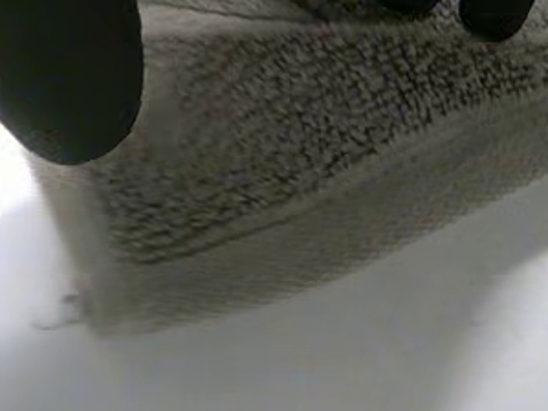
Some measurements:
| distance camera to the spot at pixel (x=532, y=400) | 5.8 inches |
| camera depth of the spot at pixel (x=290, y=344) | 5.5 inches |
| the spot at pixel (x=109, y=408) camera distance | 4.8 inches |
